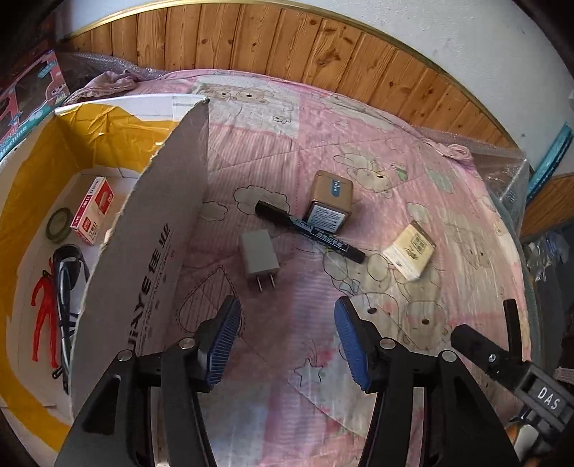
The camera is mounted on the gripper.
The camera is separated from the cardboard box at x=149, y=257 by 11.3 cm.
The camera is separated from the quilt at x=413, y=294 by 24.1 cm.
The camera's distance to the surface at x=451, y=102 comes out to 39.6 cm.
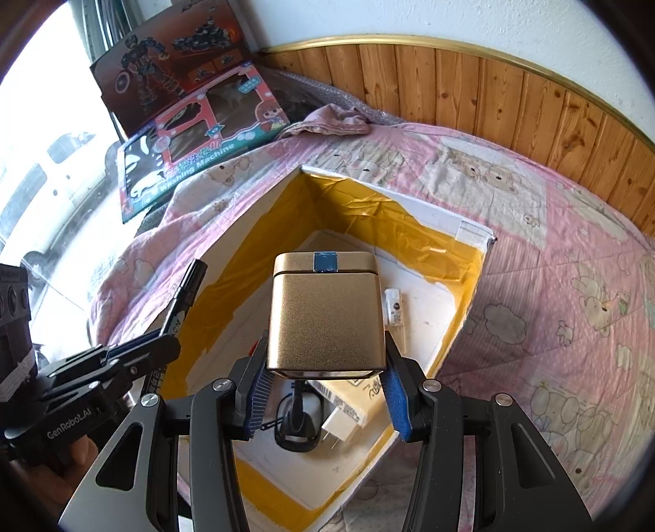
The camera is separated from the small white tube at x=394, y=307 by 27.8 cm.
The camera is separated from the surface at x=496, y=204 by 34.1 cm.
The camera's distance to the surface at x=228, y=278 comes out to 26.7 cm.
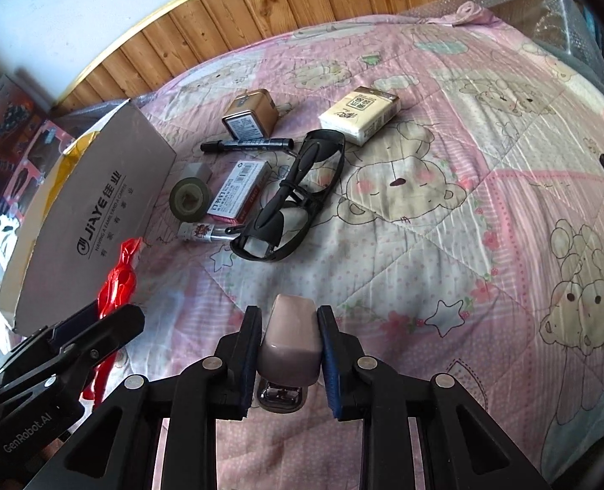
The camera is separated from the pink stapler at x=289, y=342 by 9.3 cm.
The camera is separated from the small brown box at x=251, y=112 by 25.7 cm.
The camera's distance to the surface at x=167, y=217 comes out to 27.9 cm.
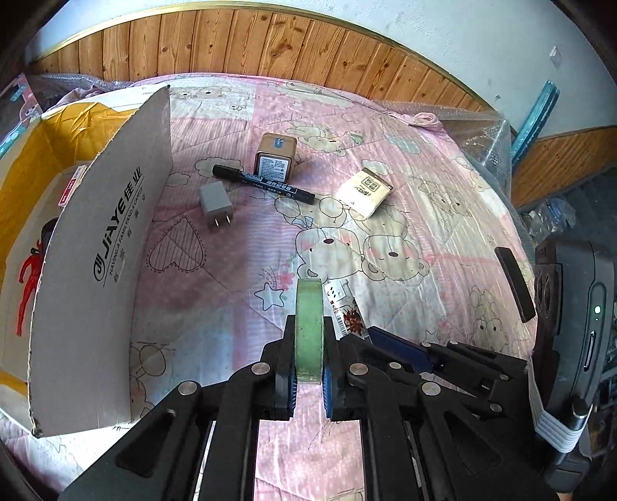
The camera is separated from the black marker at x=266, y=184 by 27.5 cm.
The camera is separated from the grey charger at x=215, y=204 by 22.8 cm.
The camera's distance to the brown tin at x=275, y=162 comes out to 26.5 cm.
